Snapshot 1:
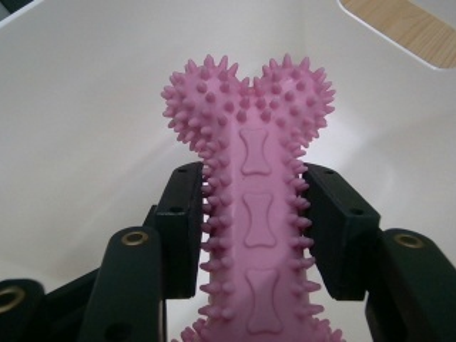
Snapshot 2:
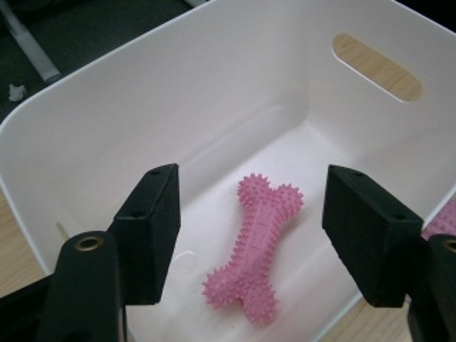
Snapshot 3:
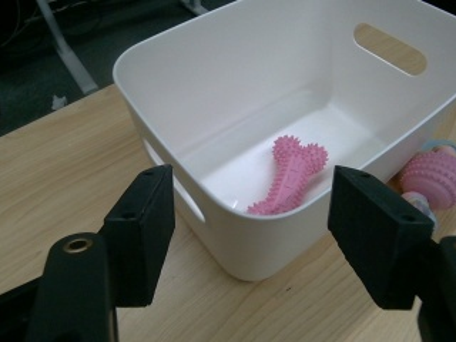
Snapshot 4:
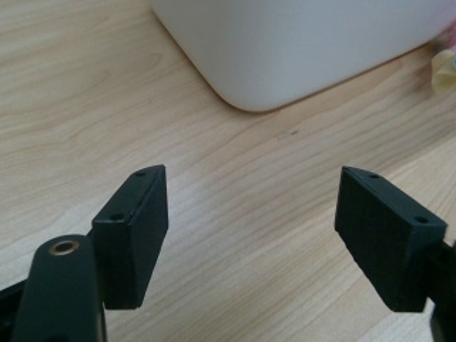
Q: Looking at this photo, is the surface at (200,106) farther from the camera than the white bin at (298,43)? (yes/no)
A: Yes.
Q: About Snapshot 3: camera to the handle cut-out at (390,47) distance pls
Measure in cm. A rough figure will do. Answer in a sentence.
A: The depth is 48 cm.
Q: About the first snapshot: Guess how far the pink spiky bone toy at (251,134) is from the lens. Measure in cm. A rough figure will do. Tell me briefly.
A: Looks like 9 cm.
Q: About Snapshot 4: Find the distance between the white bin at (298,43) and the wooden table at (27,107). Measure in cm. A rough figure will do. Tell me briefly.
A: approx 18 cm
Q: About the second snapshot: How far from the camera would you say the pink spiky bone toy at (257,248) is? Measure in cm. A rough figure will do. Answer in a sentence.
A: It's about 24 cm away.
